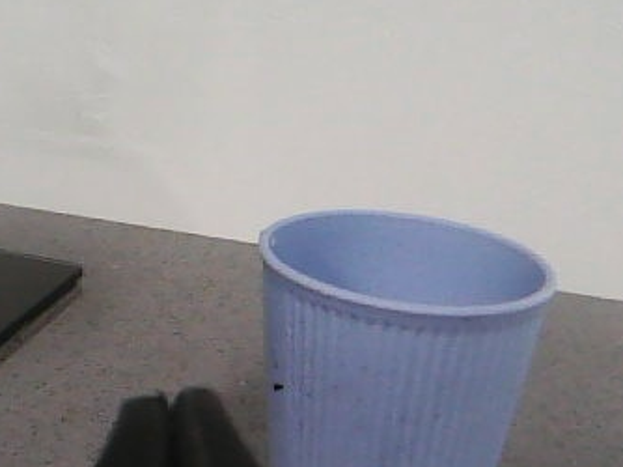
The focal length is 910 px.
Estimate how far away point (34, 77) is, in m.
0.613
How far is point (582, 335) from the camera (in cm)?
47.9
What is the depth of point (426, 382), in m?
0.241
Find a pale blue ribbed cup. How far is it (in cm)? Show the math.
Pixel: (403, 320)
Opposite edges: (267, 368), (501, 444)
Apparent span = √((501 - 267)² + (444 - 368)²) = 246 px
Physical span ≈ 6.8 cm
Depth = focal length × physical span / apparent span = 910 × 6.8 / 246 = 25.2 cm
